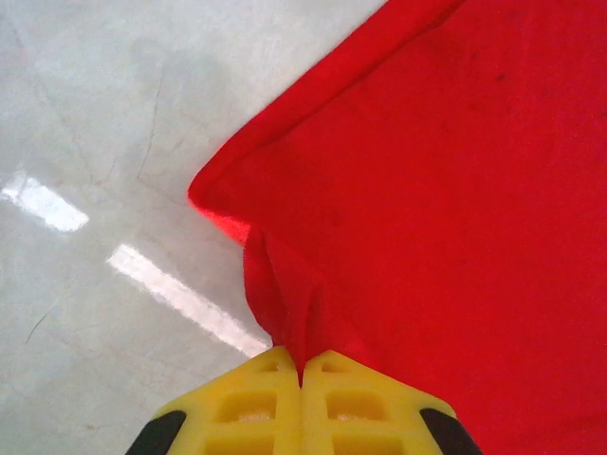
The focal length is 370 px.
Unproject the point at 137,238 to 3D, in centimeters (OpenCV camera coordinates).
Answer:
(-6.1, 0.4, 14.2)

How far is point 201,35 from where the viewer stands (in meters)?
0.12

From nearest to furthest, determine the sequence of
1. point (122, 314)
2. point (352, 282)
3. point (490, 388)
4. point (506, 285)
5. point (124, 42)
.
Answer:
point (124, 42), point (122, 314), point (352, 282), point (506, 285), point (490, 388)

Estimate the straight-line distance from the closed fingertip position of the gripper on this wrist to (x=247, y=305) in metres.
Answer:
0.08

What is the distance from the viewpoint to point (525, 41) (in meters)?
0.16

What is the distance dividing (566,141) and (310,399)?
18.7 centimetres

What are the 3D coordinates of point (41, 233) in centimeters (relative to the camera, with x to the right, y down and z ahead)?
(-9.2, 0.2, 13.3)

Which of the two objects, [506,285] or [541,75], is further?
[506,285]

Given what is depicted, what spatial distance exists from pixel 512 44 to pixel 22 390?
24.9cm

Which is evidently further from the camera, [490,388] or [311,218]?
[490,388]

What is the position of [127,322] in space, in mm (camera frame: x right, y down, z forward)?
(-70, 39, 153)

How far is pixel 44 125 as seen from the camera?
0.400 ft

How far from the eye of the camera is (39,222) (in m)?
0.13

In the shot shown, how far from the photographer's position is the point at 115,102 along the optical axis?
125 millimetres

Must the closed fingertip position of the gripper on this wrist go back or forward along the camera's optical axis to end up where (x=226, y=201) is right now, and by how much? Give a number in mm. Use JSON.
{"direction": "forward", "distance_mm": 49}

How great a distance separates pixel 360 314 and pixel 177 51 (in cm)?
13.4

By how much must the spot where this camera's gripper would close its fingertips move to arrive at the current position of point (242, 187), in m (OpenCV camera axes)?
(-0.022, -0.051, 0.048)

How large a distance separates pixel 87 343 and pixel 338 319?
0.352 ft

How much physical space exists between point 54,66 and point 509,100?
178 mm

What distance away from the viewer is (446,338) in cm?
19.9

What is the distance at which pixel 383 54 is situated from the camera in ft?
0.47

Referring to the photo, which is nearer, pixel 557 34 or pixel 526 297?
pixel 557 34

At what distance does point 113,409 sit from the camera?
16.5 centimetres

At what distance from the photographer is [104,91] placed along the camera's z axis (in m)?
0.12

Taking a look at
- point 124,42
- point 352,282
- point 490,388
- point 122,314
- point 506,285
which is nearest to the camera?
point 124,42

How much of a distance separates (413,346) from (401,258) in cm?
5.3

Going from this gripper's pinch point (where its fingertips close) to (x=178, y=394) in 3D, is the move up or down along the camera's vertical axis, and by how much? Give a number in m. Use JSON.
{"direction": "down", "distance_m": 0.042}
